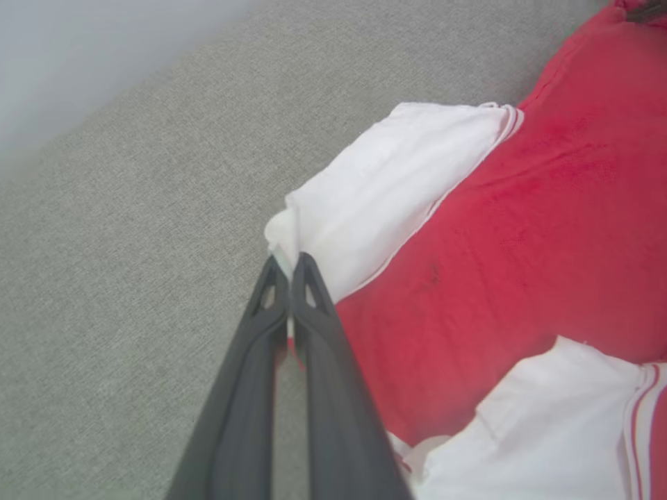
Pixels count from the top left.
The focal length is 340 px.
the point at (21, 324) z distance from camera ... 205mm
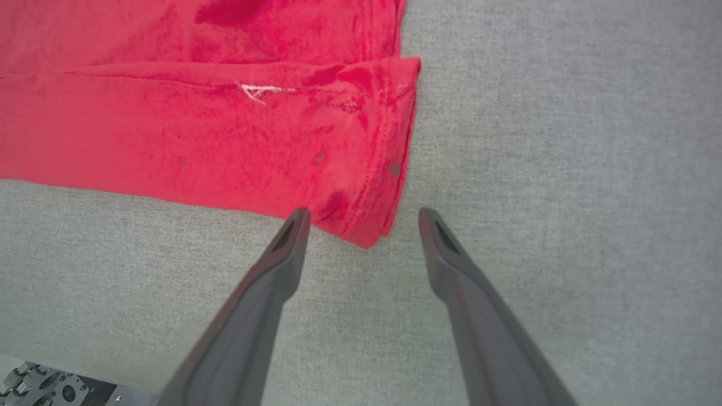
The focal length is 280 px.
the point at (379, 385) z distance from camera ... 148mm
